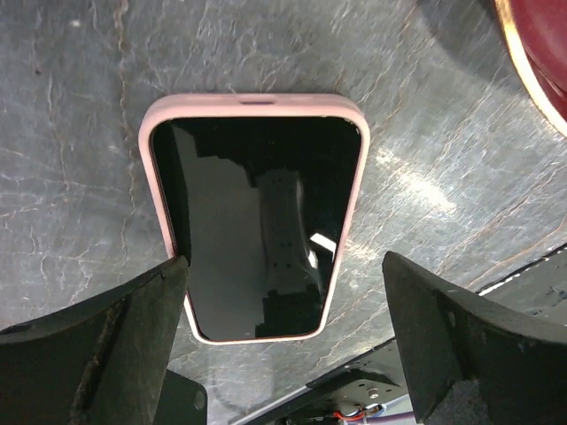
Could you estimate how far the phone @ (257, 217) is from the camera in inches? Reply in plain English.

It's 5.5 in away.

Compute the depth of pixel (274, 78) in camera coordinates. Use inches. Reply in plain English.

Maybe 4.3 in.

Is pixel (356, 327) nearer the camera than pixel (258, 228), or is it the reverse? Reply in plain English.

Pixel (258, 228) is closer to the camera.

I want to know how far pixel (498, 75) is from the camera. Use inches. Reply in plain English.

That's 4.7 in.

what is distance of pixel (346, 65) to the camera
Use inches. Reply in plain English.

About 4.3 in.

What's the depth of pixel (118, 144) in this frame in inches? Reply in plain English.

I'd estimate 4.7 in.

Quick one: depth of pixel (189, 50) in inches? Reply in plain English.

Approximately 3.9 in.

how far pixel (346, 65) from the phone @ (257, 217)
Use inches. Reply in plain English.

About 2.5 in, straight-line.

